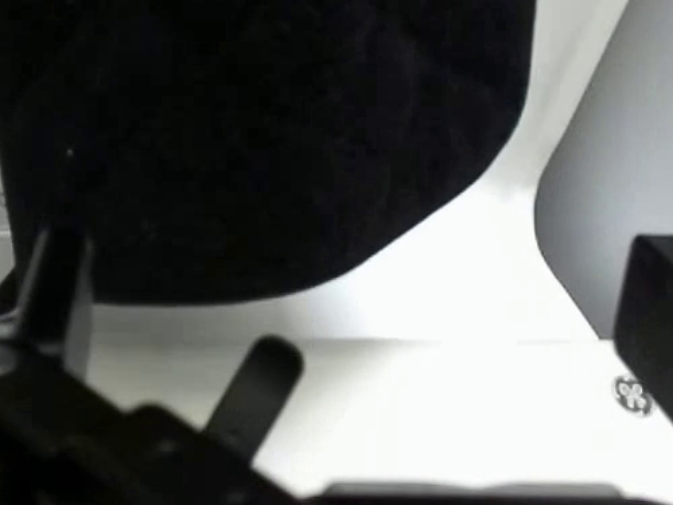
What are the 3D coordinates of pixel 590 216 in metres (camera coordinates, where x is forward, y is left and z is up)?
(0.565, -0.134, 0.021)

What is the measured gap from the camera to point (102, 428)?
0.096 metres

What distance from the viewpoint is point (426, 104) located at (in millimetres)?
287

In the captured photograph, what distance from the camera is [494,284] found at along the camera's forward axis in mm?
542

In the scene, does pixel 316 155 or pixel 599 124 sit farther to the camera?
pixel 599 124

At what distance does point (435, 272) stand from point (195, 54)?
30.1 centimetres

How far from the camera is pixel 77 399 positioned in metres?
0.106

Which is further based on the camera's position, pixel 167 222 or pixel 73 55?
pixel 167 222

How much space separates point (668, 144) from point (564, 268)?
3.51 inches

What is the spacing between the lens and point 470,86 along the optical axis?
0.959ft

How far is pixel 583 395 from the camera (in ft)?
1.576

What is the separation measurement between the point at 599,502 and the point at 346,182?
185 mm

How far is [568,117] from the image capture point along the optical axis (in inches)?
20.56

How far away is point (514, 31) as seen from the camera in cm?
28.9

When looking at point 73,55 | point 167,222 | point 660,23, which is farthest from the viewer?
point 660,23

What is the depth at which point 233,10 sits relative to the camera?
9.51 inches

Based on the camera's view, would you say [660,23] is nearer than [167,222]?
No

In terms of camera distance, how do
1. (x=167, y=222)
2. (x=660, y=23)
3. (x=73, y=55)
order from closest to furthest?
(x=73, y=55), (x=167, y=222), (x=660, y=23)

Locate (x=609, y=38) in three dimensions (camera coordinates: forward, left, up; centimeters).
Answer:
(50.3, -13.1, 10.5)

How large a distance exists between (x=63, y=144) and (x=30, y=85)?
0.063 ft

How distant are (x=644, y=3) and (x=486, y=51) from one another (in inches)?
9.17

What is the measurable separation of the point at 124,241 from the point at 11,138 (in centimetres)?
4.4

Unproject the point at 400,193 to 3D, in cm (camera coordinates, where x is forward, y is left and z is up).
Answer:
(30.0, -1.8, 1.8)
